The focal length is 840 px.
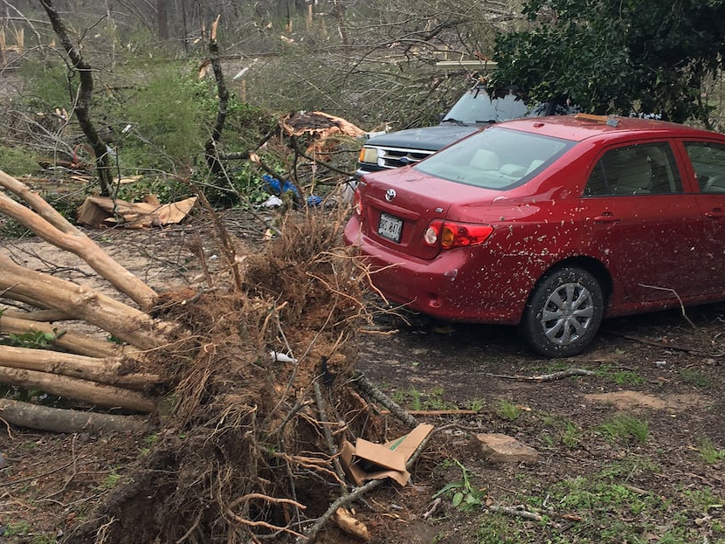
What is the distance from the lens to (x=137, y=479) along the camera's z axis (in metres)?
3.47

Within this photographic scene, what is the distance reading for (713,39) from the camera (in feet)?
30.1

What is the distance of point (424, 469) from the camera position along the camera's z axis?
4173 mm

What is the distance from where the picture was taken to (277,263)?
402cm

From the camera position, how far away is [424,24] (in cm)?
1372

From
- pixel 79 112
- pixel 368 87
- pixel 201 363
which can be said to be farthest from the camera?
pixel 368 87

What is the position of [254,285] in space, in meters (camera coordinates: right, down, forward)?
(-0.51, 0.06, 4.00)

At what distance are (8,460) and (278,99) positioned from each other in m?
12.3

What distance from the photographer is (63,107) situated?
12017 mm

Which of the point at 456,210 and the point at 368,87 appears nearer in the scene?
the point at 456,210

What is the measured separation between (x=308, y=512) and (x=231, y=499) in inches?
24.0

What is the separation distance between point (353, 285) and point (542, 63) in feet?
23.6

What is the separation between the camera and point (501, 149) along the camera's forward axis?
254 inches

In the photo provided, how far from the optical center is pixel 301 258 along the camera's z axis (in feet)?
13.3

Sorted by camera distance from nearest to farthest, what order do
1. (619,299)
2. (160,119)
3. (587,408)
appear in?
(587,408)
(619,299)
(160,119)

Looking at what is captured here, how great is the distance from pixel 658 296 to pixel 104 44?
10367 millimetres

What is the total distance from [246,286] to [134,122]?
780 cm

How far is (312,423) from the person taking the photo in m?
3.80

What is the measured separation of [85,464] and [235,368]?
4.27 ft

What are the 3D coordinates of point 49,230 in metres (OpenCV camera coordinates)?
(-1.89, -0.26, 5.09)

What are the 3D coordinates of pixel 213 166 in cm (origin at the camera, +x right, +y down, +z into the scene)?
(-194, -138, 1088)

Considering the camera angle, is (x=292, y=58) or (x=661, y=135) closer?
(x=661, y=135)

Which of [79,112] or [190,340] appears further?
[79,112]
